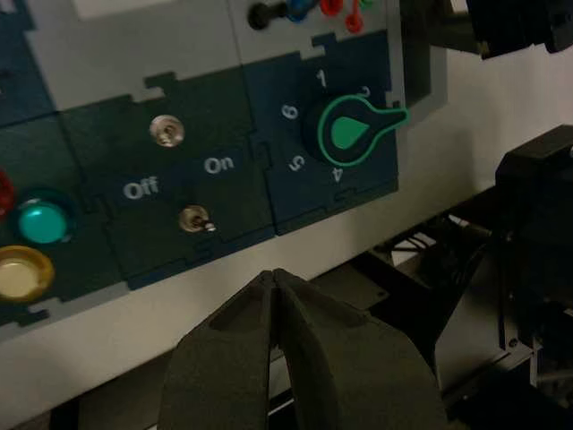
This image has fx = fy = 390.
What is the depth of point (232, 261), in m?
0.349
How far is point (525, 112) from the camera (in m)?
0.423
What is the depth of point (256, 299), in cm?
10.8
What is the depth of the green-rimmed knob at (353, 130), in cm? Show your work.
Actual size ≈ 4.1 cm
Edges: (343, 167), (363, 98)
Size in the image = √((363 - 343)² + (167 - 98)²) = 72 px
Depth = focal length × actual size / size in the image = 390 × 4.1 / 72 = 22.2 cm
